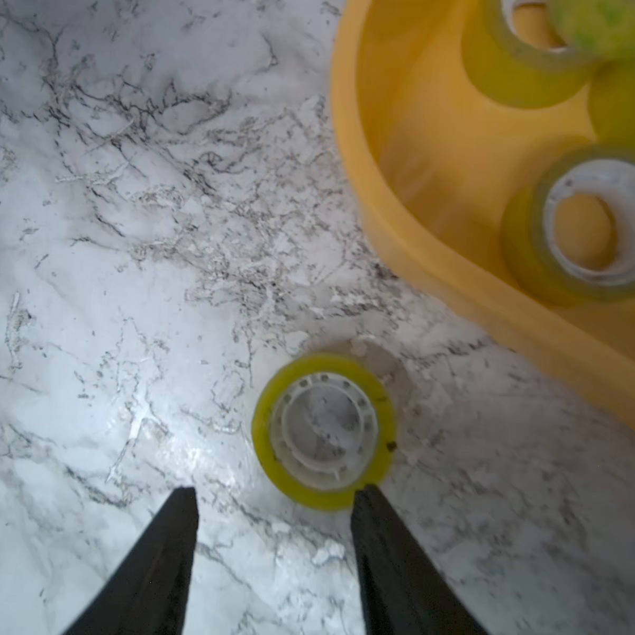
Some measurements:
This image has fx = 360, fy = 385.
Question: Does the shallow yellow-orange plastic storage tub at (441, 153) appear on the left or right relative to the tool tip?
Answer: right

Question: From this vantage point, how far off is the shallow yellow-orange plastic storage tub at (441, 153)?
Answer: 137 mm

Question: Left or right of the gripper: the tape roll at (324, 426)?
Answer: right

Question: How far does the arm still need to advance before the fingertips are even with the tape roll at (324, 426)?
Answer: 41 mm

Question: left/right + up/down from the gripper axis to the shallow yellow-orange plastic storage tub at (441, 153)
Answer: 62 mm to the right, 78 mm up

